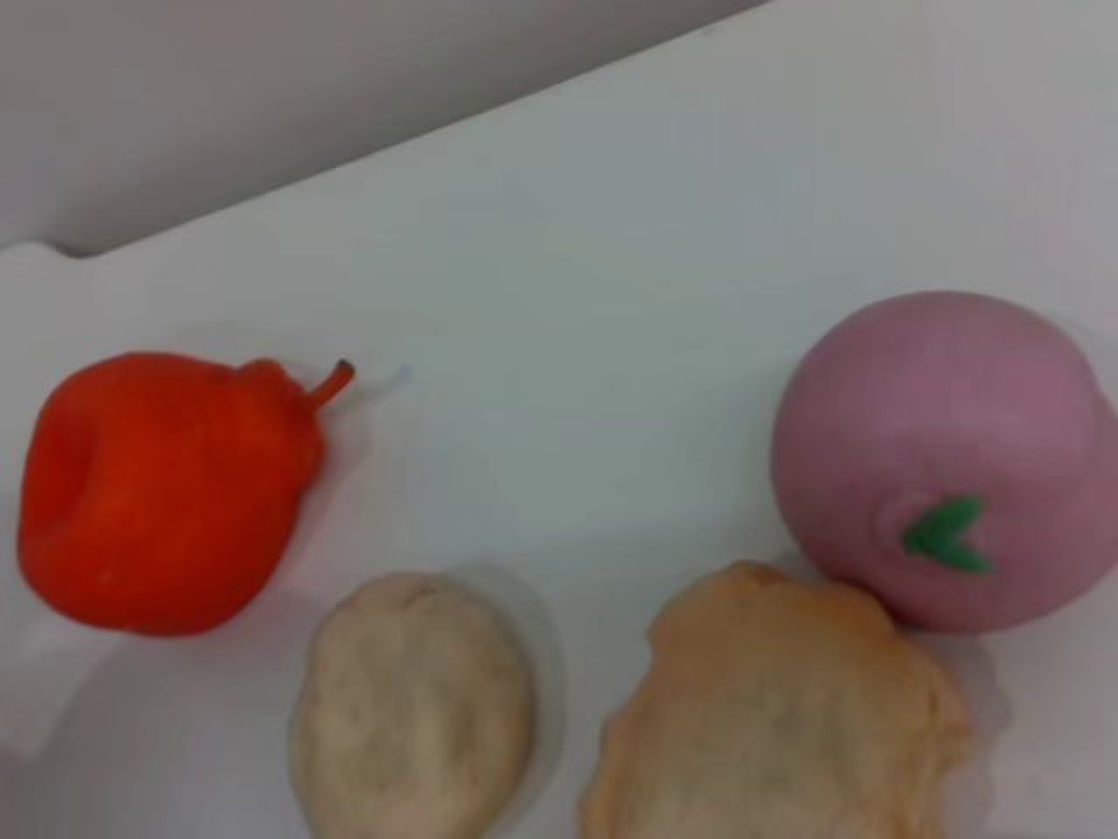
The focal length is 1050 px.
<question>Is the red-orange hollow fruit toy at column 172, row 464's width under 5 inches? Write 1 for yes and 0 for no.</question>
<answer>1</answer>
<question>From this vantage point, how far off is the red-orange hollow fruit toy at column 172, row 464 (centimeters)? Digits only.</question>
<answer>27.8</answer>
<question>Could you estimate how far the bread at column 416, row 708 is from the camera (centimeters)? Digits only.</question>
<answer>22.2</answer>
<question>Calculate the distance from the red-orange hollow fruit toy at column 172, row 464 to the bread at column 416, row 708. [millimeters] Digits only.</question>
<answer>104</answer>
